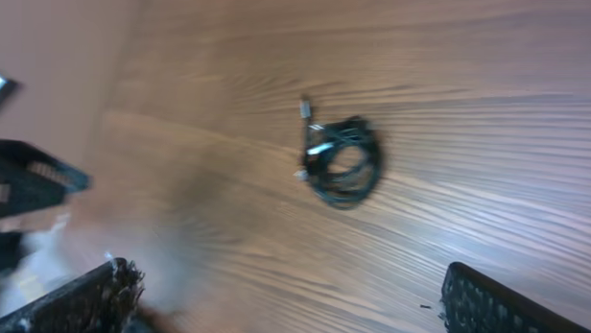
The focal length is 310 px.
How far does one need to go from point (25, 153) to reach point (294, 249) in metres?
0.34

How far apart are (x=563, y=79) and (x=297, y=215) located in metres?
0.35

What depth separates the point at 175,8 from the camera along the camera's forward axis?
0.82 m

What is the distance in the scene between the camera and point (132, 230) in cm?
67.4

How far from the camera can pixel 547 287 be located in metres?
0.29

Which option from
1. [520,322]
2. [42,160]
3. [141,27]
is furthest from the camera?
[141,27]

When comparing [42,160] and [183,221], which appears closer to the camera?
[42,160]

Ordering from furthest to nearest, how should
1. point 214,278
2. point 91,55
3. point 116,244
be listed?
point 91,55 → point 116,244 → point 214,278

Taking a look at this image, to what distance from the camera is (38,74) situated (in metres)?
0.77

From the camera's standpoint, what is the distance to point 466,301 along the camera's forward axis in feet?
0.28

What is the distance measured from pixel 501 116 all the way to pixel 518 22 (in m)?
0.12

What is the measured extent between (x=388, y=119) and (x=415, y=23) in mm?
145

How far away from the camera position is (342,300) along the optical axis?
39.4cm

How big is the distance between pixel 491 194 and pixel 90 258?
83.3cm

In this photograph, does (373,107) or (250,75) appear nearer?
(373,107)

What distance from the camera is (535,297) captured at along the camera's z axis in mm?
297

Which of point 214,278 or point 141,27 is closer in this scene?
point 214,278

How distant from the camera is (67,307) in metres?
0.07

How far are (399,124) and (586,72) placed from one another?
19.1cm

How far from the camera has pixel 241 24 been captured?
649mm

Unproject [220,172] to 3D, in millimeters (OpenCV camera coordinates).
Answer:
(-138, 10, 572)

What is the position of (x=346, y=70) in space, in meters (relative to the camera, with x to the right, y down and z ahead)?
(0.079, -0.148, 0.477)

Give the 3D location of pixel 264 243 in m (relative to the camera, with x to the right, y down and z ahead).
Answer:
(-0.048, 0.118, 0.480)
